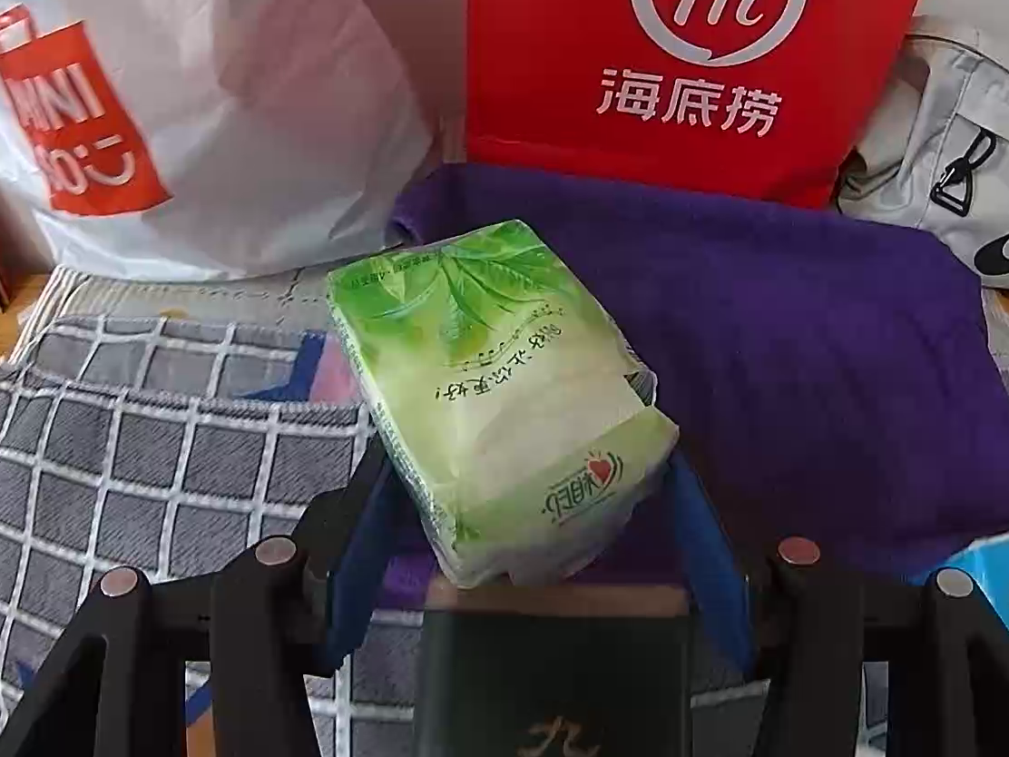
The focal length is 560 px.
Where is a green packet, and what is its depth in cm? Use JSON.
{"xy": [516, 417], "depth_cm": 10.2}
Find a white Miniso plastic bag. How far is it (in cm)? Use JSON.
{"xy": [193, 103], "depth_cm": 15.8}
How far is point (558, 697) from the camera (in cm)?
12.3
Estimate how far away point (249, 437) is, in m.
0.220
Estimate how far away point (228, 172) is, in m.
0.194
